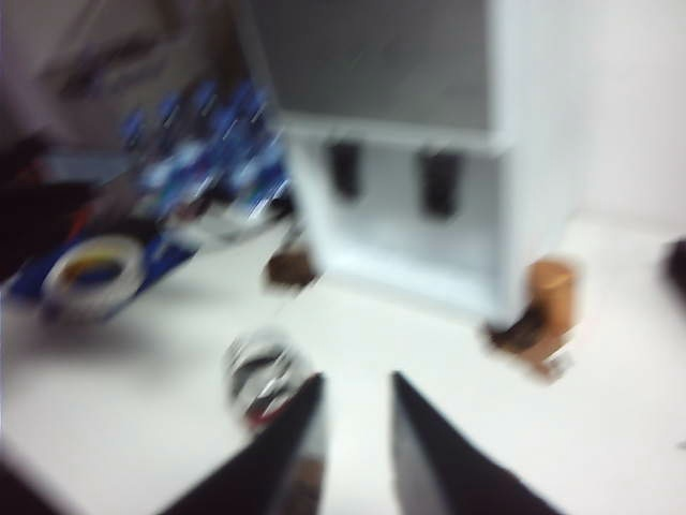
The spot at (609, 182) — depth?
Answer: It's 63.4 cm away.
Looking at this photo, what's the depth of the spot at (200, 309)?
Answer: That's 62.0 cm.
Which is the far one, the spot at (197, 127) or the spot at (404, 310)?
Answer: Probably the spot at (197, 127).
